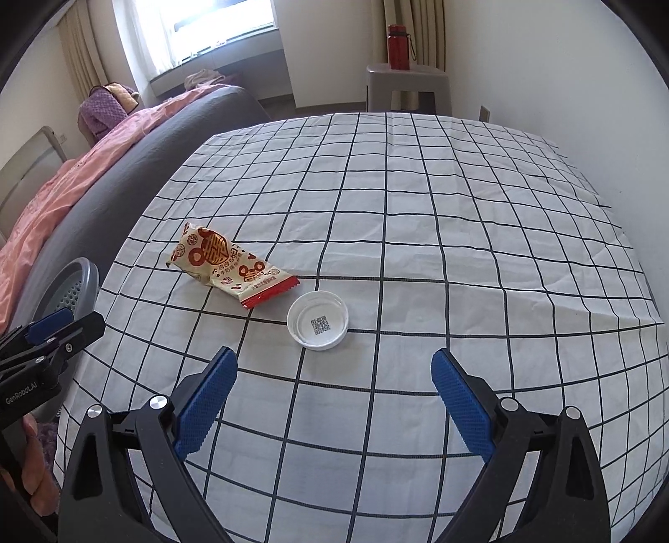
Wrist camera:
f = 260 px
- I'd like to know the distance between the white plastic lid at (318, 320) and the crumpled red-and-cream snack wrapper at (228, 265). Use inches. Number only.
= 3.4
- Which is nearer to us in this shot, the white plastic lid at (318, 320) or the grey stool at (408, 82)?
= white plastic lid
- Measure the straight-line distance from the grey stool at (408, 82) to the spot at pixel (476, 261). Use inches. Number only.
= 31.1
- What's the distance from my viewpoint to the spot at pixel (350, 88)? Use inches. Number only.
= 57.2
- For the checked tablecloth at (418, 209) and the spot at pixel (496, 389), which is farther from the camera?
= checked tablecloth at (418, 209)
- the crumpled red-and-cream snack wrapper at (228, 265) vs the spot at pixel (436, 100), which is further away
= spot at pixel (436, 100)
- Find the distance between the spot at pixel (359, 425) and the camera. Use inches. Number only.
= 5.1
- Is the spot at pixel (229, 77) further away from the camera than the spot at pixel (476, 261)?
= yes
